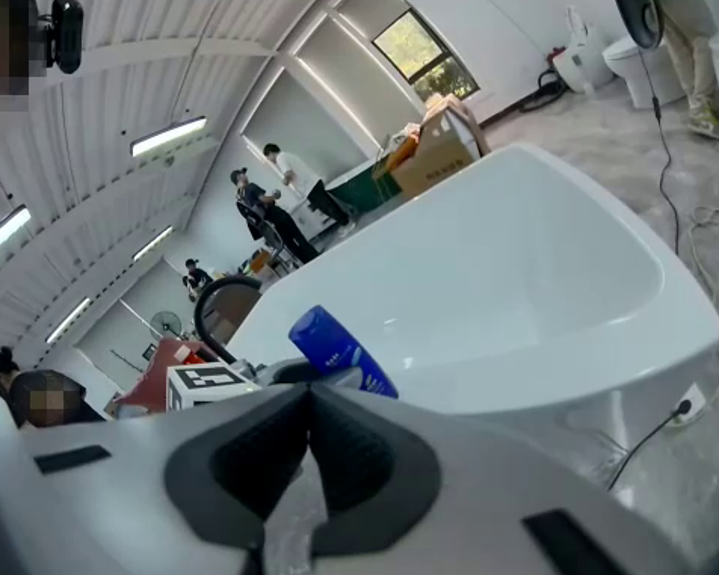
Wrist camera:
I'd like the distance from the camera to the point at [302, 95]. Report lengths in m. Leave out the unit.
Answer: 2.68
Which is farther out, the point at [147, 207] or the bottle?
Answer: point at [147, 207]
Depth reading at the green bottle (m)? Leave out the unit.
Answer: green bottle not found
